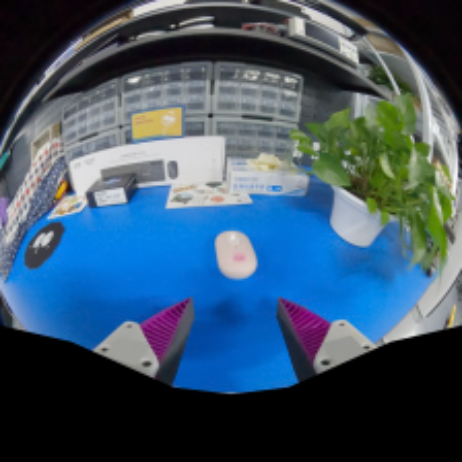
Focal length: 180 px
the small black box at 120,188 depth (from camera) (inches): 15.5
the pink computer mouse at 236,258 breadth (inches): 2.4
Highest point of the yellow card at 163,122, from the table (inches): 8.9
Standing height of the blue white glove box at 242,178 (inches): 2.8
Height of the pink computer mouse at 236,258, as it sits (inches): 1.3
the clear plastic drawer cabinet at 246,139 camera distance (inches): 20.4
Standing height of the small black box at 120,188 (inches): 2.1
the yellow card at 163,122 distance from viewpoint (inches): 15.4
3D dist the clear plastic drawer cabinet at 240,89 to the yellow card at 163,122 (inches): 9.6
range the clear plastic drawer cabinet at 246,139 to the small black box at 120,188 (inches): 15.7
